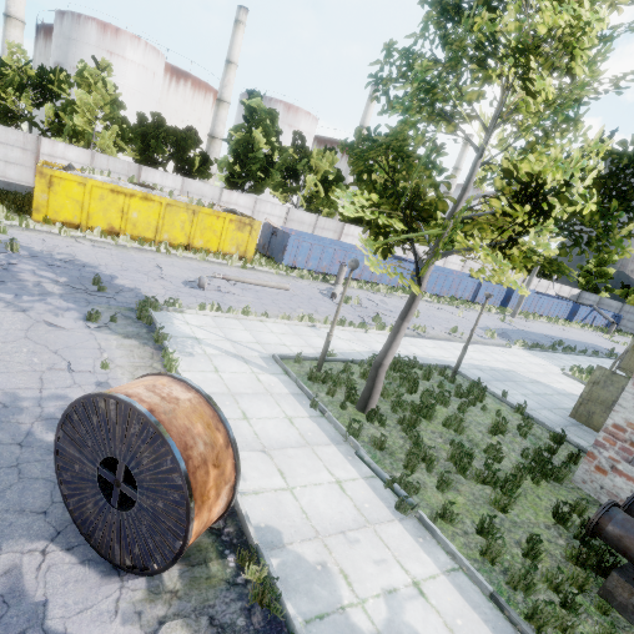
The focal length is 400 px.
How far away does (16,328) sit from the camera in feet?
28.4

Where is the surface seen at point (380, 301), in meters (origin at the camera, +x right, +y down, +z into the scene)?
(3.88, -0.96, 25.56)

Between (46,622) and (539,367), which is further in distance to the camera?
(539,367)

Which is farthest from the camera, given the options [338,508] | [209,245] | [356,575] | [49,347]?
[209,245]

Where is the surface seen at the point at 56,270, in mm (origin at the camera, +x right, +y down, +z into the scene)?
(-8926, -1594, 13073)

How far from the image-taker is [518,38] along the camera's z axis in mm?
7292

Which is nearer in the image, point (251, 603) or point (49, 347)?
point (251, 603)

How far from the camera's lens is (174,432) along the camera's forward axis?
3967 mm

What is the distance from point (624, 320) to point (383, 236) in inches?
2484

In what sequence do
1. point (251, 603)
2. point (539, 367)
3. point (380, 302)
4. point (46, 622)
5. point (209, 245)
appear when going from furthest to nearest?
point (380, 302) → point (209, 245) → point (539, 367) → point (251, 603) → point (46, 622)

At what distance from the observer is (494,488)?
8.60m

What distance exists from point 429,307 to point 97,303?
2291 cm

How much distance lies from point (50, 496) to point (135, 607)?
76.6 inches

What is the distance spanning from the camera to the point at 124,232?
2053 cm

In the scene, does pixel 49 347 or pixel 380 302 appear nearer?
pixel 49 347

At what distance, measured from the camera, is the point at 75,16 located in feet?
145

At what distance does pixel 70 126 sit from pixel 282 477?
2827 cm

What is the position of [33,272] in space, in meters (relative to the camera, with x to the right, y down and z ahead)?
(-9.12, -1.41, 12.20)

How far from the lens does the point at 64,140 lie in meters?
24.5

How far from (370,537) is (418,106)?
7882 millimetres

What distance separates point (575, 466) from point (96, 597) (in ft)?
38.1

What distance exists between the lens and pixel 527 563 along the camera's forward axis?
6.81 m

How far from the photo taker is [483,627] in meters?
5.36
